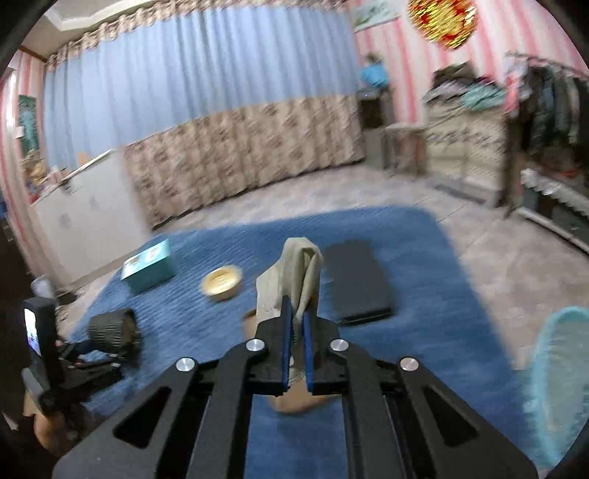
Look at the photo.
Verify: the spot at (382, 280) has smaller depth from the camera than the spot at (243, 207).
Yes
Quick sanity check: the spot at (248, 146) more than 6 m out from the camera?
No
Is the spot at (141, 144) more remote from the camera than the spot at (467, 232)?
Yes
How far from the camera would you say the spot at (169, 102) is? Round it. Reply in plain English.
It's about 1.7 m away.
